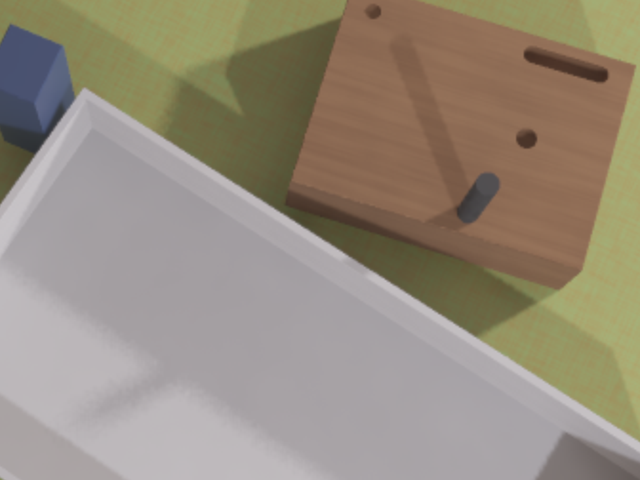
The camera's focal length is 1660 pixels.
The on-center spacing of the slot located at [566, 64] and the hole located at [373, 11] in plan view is 11.6 centimetres.
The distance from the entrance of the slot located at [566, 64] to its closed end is 1.2 centimetres.
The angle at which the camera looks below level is 77 degrees.
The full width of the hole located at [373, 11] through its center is 1.0 centimetres.
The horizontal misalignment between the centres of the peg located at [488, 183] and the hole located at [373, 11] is 13.2 centimetres.
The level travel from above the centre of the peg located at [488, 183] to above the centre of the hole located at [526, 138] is 5.6 centimetres.
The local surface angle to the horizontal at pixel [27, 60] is 0 degrees.
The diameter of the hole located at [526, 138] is 1.2 centimetres.
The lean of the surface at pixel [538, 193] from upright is 90 degrees.
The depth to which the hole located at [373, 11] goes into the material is 0.4 centimetres.
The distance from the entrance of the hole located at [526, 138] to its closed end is 0.6 centimetres.
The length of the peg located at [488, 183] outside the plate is 6.6 centimetres.
